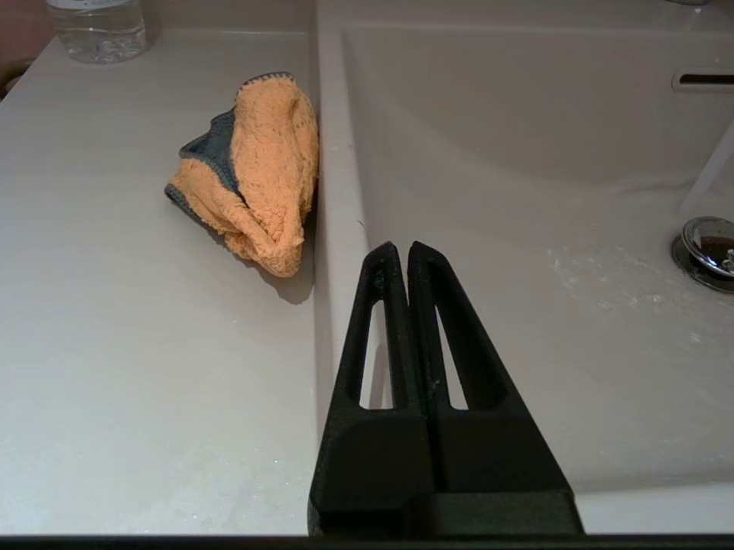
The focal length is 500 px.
Given the counter near (60,320) and the spot at (96,38), return the one farther from the camera. Use a full sentence. Answer: Between the counter near (60,320) and the spot at (96,38), the more distant from the lens is the spot at (96,38).
Given the sink basin near (519,320) and the towel near (248,173), return the one farther from the camera. Use a full sentence. Answer: Between the sink basin near (519,320) and the towel near (248,173), the more distant from the lens is the sink basin.
Given the spot at (422,192) and the spot at (727,364), return the one farther from the camera. Use a full sentence. Answer: Between the spot at (422,192) and the spot at (727,364), the more distant from the lens is the spot at (422,192).
Given the spot at (711,189) and the spot at (101,517), return the one farther from the camera. Use a full sentence. Answer: Between the spot at (711,189) and the spot at (101,517), the more distant from the lens is the spot at (711,189).
Given the spot at (233,437) and the spot at (176,195), return the one farther from the camera. Use a full sentence. Answer: Between the spot at (233,437) and the spot at (176,195), the more distant from the lens is the spot at (176,195).
dist the sink basin near (519,320) to the towel near (248,173)? Use a full sentence. Answer: As the crow flies, the sink basin near (519,320) to the towel near (248,173) is 0.179 m.
Based on this photo, what's the distance between the counter near (60,320) and the spot at (176,195)? Use a full sentence. Answer: The straight-line distance between the counter near (60,320) and the spot at (176,195) is 0.084 m.
What's the spatial distance between the spot at (233,437) and the spot at (727,364)? Use a full sentence. Answer: Taking depth into account, the spot at (233,437) and the spot at (727,364) are 0.278 m apart.
